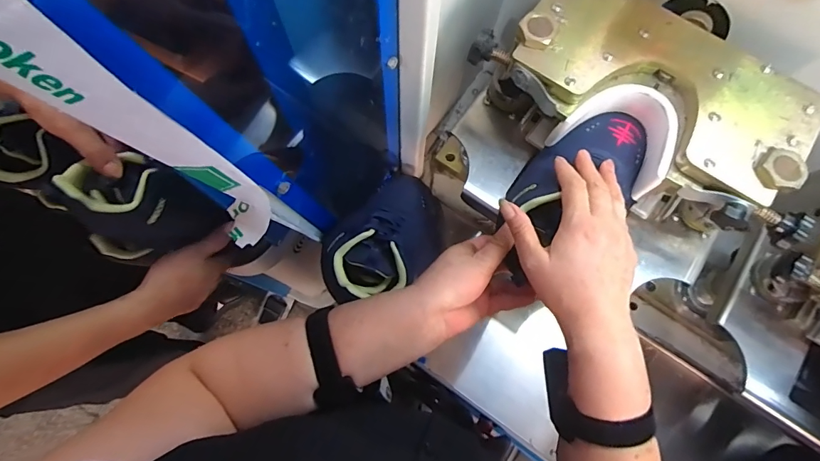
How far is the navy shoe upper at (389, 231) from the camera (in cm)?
49.9
